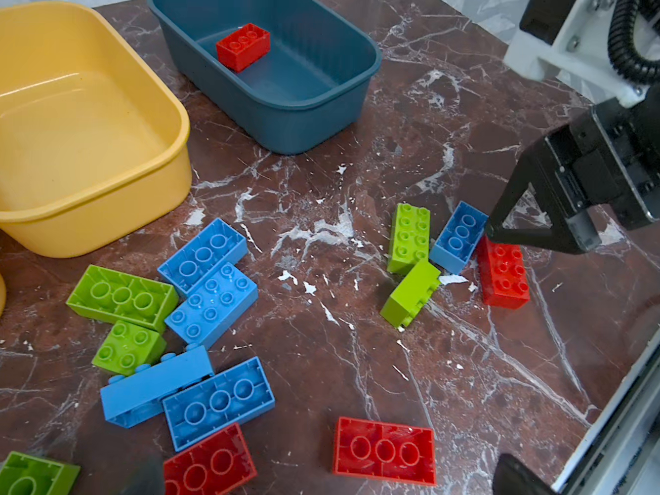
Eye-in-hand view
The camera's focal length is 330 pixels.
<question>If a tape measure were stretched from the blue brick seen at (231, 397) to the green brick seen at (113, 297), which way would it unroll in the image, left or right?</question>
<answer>left</answer>
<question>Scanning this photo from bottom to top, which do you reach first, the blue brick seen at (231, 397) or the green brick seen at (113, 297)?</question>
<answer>the blue brick</answer>
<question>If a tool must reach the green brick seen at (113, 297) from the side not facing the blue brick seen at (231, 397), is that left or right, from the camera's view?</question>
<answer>left</answer>
